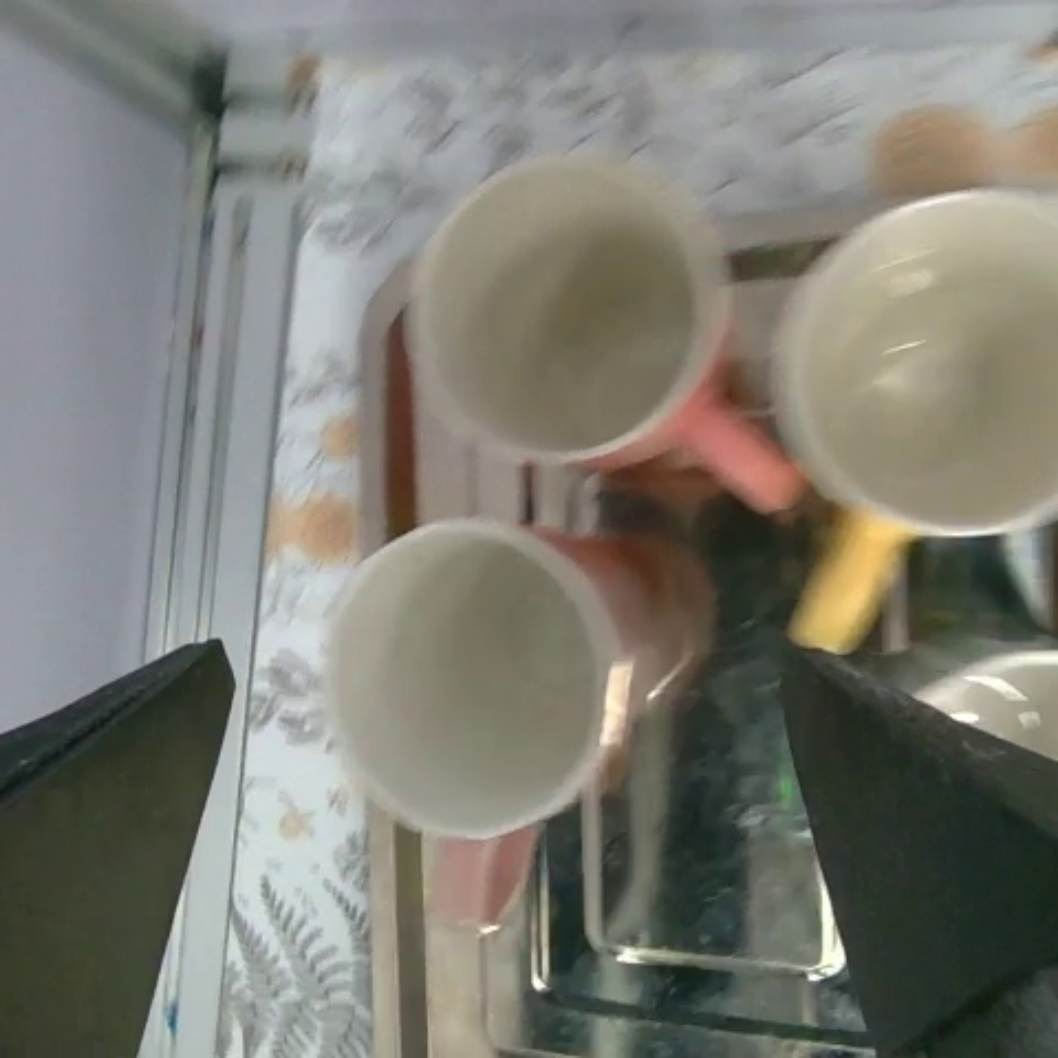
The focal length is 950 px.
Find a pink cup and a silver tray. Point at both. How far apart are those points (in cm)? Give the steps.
Pink cup: at (514, 633), depth ≈ 28.7 cm
Silver tray: at (664, 953), depth ≈ 34.3 cm
Offset in the image plane ≈ 13.4 cm
Depth offset = 34.3 - 28.7 = 5.6 cm
Total distance = √(offset in the image plane² + depth offset²) = √(13.4² + 5.6²) = 14.5 cm
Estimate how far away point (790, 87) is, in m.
0.328
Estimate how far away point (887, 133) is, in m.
0.319
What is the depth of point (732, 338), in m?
0.333
